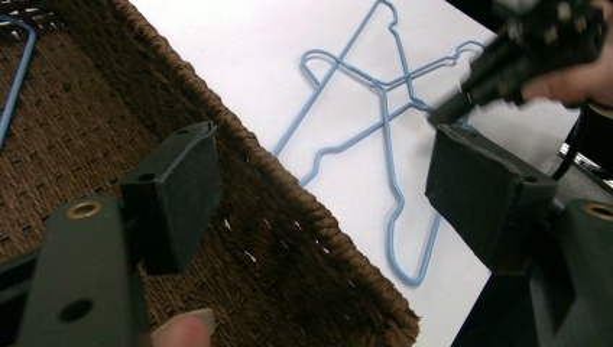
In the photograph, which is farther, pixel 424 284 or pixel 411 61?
pixel 411 61

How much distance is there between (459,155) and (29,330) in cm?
10.4

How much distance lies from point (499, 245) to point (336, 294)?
77 mm

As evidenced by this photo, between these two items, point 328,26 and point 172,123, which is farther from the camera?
point 328,26

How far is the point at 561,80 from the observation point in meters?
0.239

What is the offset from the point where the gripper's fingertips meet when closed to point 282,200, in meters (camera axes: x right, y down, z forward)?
(-0.015, 0.016, 0.023)

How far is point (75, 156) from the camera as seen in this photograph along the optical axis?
232 mm

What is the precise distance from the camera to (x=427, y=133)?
1.135 feet

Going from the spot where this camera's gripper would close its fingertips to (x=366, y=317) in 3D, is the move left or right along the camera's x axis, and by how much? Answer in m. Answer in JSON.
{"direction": "right", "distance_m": 0.019}

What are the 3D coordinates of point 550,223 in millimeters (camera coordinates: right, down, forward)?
(58, 12, 74)

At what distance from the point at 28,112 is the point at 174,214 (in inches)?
9.93

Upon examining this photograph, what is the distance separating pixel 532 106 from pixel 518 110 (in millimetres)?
34

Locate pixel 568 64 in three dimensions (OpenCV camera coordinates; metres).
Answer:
(0.198, -0.083, 0.235)

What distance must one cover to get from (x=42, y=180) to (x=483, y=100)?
0.350 m

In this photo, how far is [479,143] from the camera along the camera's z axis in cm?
9.3

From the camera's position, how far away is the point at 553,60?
23.8 cm

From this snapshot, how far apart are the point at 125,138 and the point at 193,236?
20.2cm

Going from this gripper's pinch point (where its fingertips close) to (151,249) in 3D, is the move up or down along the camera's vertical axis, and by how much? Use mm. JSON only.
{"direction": "down", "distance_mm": 24}

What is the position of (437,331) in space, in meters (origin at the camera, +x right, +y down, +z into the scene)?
(0.097, 0.117, 0.231)

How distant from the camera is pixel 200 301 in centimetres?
19.9

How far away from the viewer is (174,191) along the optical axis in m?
0.078

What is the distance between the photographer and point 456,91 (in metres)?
0.289

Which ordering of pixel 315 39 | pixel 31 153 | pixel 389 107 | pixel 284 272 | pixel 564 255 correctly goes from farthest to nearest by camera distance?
pixel 315 39
pixel 389 107
pixel 31 153
pixel 284 272
pixel 564 255

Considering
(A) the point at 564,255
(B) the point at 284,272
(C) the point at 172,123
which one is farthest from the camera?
(C) the point at 172,123

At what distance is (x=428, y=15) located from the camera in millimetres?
502

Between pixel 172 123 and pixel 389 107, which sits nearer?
pixel 172 123

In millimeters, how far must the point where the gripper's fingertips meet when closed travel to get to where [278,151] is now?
178
